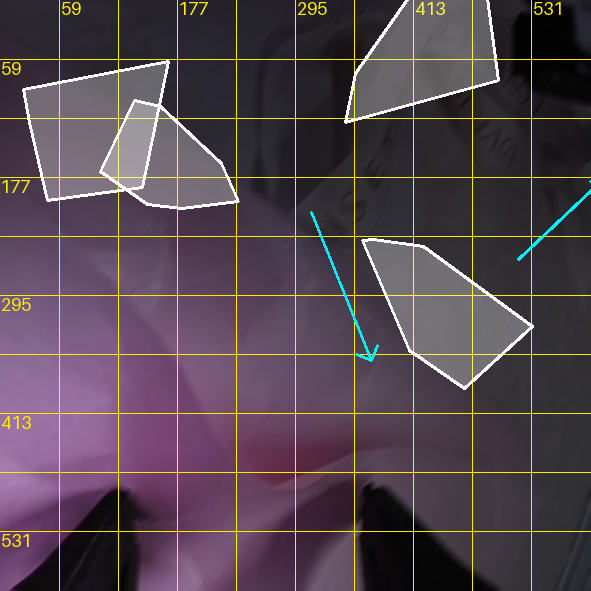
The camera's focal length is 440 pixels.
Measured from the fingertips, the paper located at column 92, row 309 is six centimetres away.
